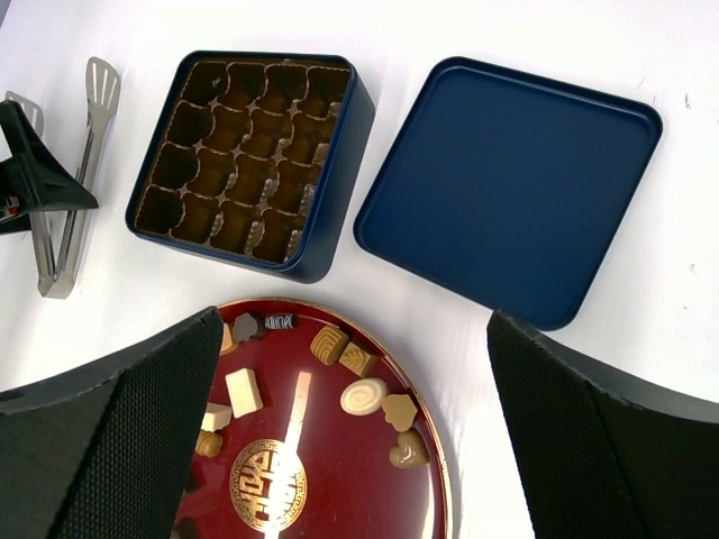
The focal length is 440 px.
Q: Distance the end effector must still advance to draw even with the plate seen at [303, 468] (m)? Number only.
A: 0.019
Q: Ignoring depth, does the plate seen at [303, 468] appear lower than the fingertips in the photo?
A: yes
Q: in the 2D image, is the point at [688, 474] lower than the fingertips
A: yes
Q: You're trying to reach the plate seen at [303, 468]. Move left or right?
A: left
